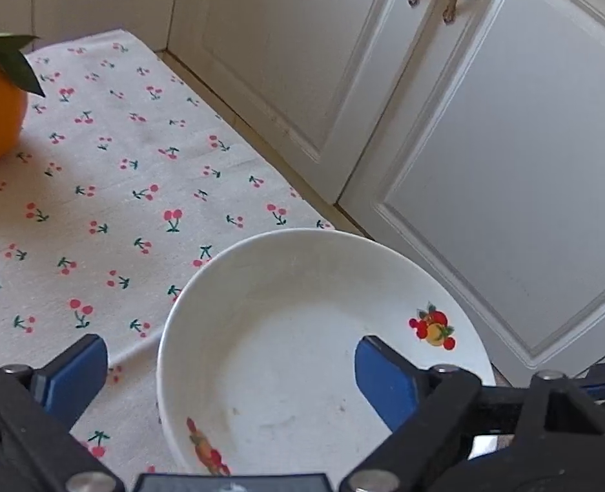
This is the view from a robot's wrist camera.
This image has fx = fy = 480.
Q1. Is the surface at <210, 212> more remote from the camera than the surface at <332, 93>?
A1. no

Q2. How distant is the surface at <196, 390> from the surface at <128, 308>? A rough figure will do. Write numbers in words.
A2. six centimetres

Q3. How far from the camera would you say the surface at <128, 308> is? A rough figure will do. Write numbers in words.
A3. twenty-five centimetres

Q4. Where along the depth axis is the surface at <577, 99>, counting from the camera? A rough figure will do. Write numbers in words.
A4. fifty-eight centimetres

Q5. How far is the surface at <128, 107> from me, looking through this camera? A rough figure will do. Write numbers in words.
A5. thirty-five centimetres

